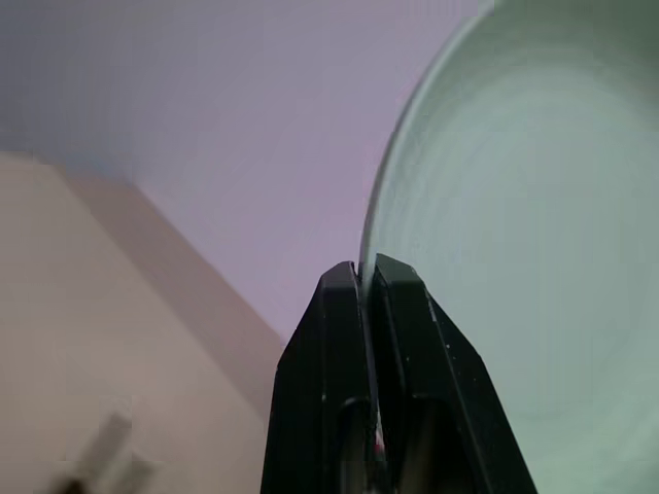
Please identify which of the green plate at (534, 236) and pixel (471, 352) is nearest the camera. pixel (471, 352)
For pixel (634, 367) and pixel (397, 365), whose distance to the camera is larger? pixel (634, 367)
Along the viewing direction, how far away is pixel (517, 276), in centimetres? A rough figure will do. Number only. 13
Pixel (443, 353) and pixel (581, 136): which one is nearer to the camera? pixel (443, 353)
